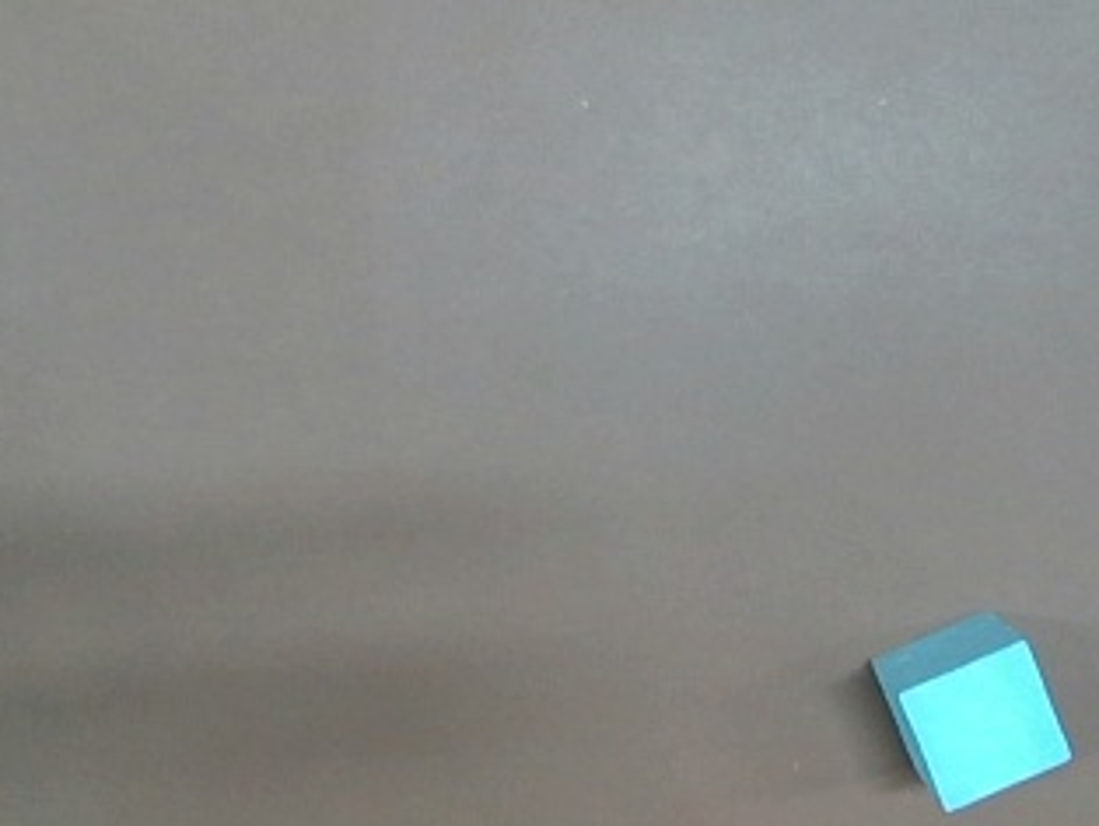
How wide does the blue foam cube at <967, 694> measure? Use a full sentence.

From the image, the width of the blue foam cube at <967, 694> is estimated at 66 mm.

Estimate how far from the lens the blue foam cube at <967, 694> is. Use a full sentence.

The distance between the lens and the blue foam cube at <967, 694> is 593 mm.

